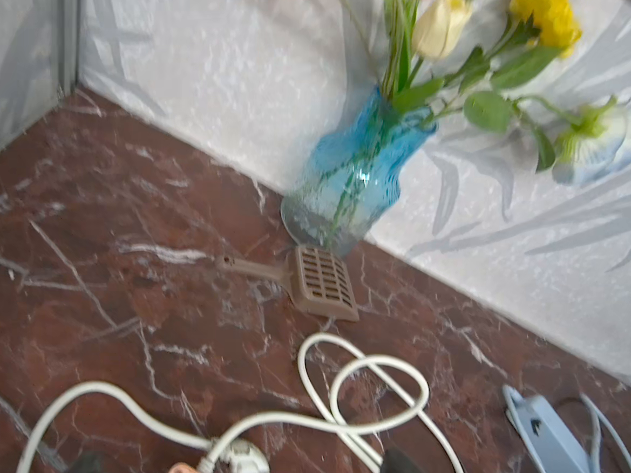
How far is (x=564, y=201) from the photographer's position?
22.97 inches

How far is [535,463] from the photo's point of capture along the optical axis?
509 millimetres

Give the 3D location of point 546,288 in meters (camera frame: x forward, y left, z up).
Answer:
(0.683, -0.365, -0.084)

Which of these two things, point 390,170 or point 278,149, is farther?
point 278,149

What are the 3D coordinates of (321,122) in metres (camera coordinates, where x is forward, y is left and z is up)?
(0.526, -0.002, 0.146)

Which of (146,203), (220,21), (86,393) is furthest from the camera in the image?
(220,21)

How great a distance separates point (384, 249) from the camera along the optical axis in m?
0.611

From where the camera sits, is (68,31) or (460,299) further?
(460,299)

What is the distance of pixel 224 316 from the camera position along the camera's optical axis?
384mm

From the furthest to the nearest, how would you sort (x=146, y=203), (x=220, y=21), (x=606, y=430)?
(x=606, y=430) → (x=220, y=21) → (x=146, y=203)

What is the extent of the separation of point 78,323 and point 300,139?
37.5 cm

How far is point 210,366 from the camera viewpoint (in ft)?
1.126

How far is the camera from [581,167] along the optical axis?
0.455 meters

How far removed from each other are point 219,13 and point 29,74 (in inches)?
10.02

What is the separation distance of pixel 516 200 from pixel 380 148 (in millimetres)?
254

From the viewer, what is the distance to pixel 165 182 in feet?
1.479

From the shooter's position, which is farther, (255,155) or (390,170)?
(255,155)

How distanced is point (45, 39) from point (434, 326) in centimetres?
64.2

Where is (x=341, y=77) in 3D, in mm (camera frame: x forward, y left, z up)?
(487, -26, 185)

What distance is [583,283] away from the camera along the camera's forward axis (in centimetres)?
67.0

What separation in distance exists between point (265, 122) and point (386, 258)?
0.269 m

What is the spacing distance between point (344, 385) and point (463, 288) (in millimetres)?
360

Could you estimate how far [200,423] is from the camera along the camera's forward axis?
308 mm
